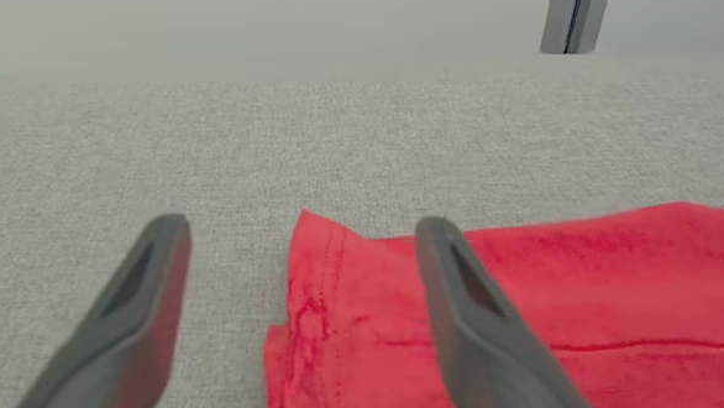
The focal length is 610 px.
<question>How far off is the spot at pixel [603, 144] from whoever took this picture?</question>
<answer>about 30.4 cm</answer>
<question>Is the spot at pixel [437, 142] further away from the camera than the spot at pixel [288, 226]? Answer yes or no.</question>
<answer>yes</answer>
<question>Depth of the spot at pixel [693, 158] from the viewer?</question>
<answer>about 29.4 cm</answer>
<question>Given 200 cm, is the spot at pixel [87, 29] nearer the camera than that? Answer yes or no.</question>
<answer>yes</answer>
